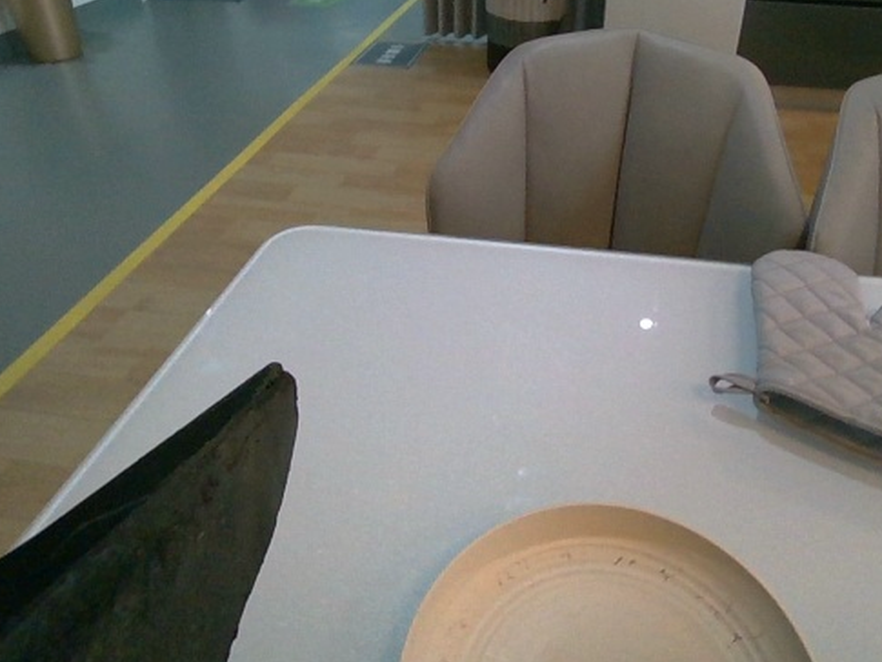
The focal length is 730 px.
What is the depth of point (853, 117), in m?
0.85
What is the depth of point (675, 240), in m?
0.91
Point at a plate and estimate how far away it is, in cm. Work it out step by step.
Pixel: (606, 597)
Opposite edges: (433, 586), (762, 586)
Size in the image = 762 - 433 = 329 px
True size ≈ 19.2 cm
Depth = focal length × true size / size in the image = 730 × 19.2 / 329 = 42.6 cm
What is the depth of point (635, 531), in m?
0.46
